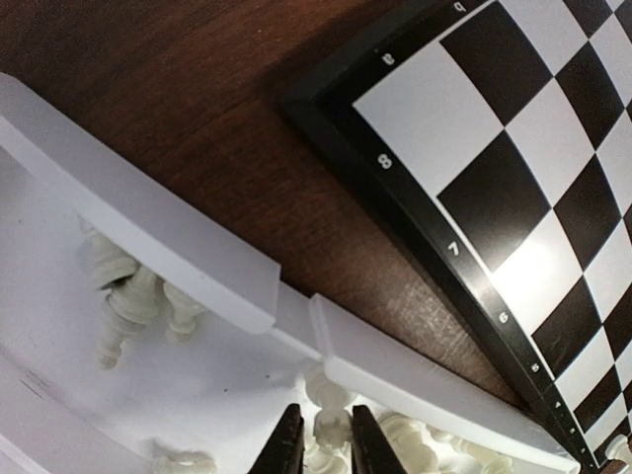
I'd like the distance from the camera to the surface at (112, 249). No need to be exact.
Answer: around 0.08 metres
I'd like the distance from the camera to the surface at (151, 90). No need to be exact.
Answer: around 0.09 metres
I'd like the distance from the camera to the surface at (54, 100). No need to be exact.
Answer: around 0.08 metres
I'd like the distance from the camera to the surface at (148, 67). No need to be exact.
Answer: around 0.08 metres
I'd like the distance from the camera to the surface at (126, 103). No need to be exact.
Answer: around 0.09 metres
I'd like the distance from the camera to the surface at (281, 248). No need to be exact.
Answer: around 0.10 metres
